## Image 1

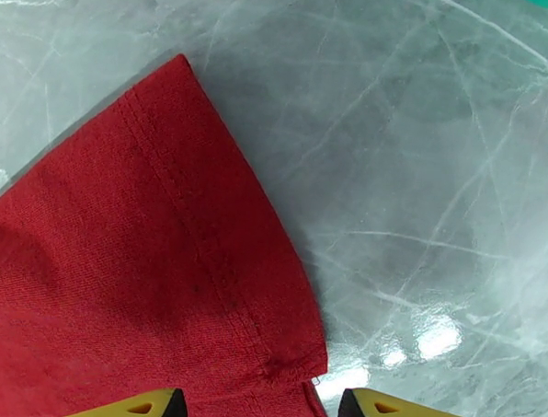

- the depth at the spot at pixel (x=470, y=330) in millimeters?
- Depth: 115 mm.
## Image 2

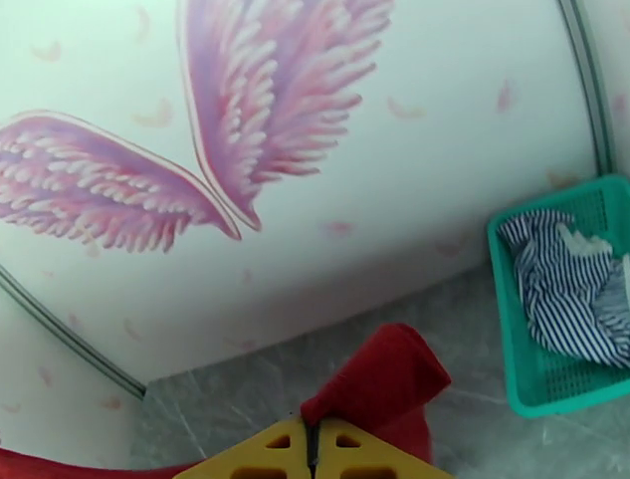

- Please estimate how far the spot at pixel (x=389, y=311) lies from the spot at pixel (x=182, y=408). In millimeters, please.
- roughly 521 mm
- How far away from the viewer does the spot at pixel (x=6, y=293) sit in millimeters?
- The depth is 778 mm.
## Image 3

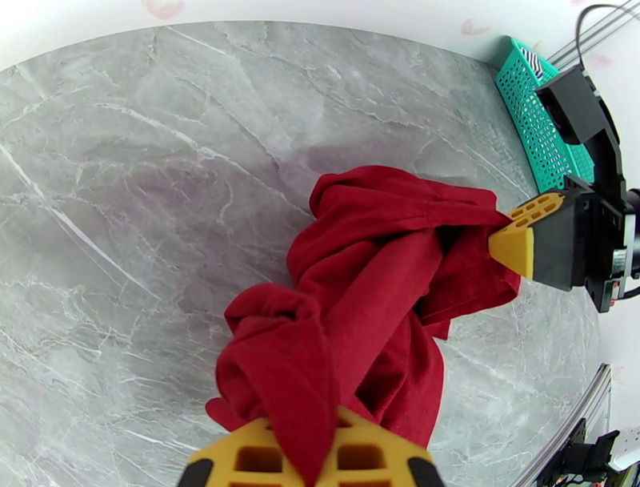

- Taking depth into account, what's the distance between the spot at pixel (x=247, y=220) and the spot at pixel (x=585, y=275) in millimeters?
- Around 271 mm, point to point.
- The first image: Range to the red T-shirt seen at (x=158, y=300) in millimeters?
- 121 mm or so.
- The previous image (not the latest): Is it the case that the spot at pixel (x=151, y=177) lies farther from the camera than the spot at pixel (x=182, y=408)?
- no
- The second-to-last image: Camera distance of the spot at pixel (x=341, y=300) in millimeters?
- Somewhere near 791 mm.
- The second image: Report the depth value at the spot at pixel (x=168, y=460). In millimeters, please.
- Looks like 774 mm.
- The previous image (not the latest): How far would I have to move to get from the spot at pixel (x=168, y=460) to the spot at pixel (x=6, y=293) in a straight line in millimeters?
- 542 mm or so.
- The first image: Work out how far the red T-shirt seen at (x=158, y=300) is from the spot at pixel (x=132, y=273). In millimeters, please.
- Estimated: 12 mm.
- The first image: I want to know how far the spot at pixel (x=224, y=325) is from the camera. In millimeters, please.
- Somewhere near 119 mm.
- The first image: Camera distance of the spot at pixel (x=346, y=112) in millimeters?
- 108 mm, roughly.
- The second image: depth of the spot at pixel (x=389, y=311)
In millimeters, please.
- Estimated at 772 mm.
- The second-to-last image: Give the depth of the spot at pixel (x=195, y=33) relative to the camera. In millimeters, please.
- Estimated at 483 mm.
